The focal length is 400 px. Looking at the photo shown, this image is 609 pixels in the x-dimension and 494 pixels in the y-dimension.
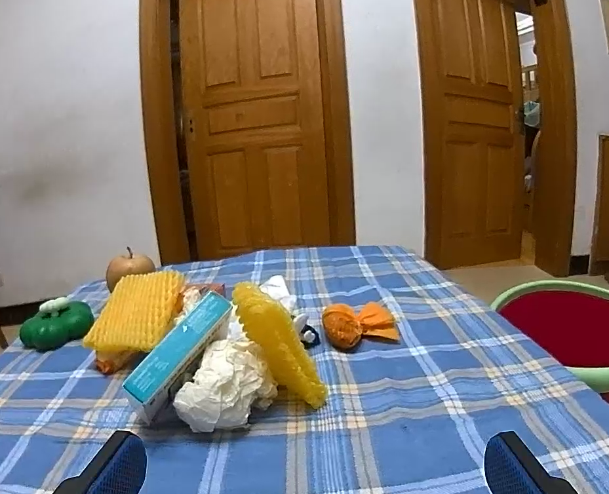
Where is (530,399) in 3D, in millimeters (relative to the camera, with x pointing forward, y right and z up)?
(232, 155, -99)

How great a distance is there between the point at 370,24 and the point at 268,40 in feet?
1.833

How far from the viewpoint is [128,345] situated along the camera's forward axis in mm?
297

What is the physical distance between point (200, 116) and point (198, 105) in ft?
0.226

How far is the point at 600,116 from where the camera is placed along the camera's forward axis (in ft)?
6.132

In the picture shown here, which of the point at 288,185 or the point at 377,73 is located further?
the point at 288,185

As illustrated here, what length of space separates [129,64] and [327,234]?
1373mm

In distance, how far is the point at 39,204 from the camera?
6.014ft

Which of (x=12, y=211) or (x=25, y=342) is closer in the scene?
(x=25, y=342)

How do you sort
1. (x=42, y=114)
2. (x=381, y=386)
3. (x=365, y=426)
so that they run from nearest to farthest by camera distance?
(x=365, y=426)
(x=381, y=386)
(x=42, y=114)

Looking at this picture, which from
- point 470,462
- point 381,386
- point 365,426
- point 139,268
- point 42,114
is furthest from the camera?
point 42,114

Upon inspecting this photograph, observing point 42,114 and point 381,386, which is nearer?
point 381,386

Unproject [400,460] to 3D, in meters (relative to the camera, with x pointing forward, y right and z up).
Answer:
(0.192, 0.052, -0.114)

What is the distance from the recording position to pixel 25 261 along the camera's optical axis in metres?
1.898

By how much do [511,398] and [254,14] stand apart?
2267 millimetres

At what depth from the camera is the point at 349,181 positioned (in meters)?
1.929

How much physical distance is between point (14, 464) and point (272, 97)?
2.097 m

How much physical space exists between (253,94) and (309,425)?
6.859ft

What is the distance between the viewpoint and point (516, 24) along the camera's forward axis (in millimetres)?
2124

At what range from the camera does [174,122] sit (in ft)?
6.587

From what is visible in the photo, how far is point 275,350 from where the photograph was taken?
23.9 cm

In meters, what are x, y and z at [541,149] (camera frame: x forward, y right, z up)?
(2.165, 1.441, 0.668)

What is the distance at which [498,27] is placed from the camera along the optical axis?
209.5 cm
